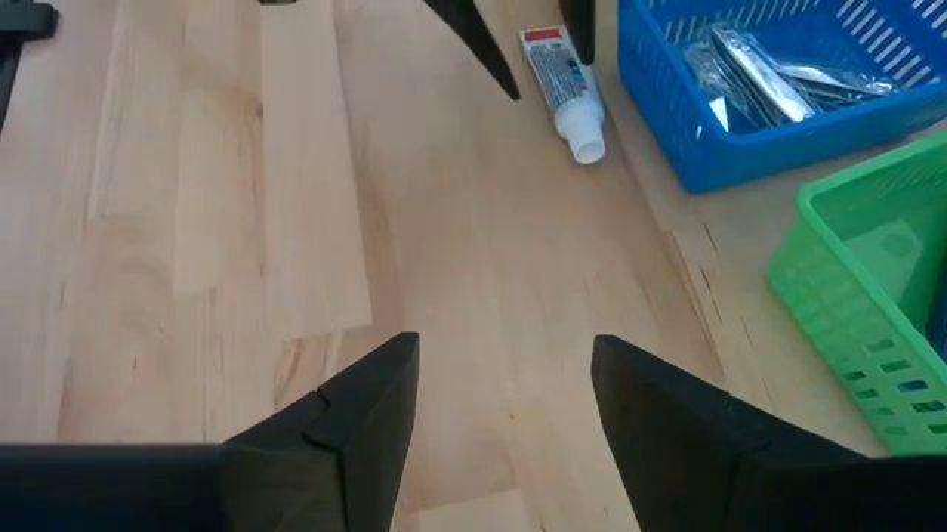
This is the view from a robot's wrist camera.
In normalised coordinates running from -1 at the right edge to +1 at the left edge, is the green tray at column 890, row 257's horizontal coordinate positive or negative?
Answer:
negative
What sign is the green tray at column 890, row 257's horizontal offset from centre if leftward counts as positive, negative or positive?
Answer:
negative
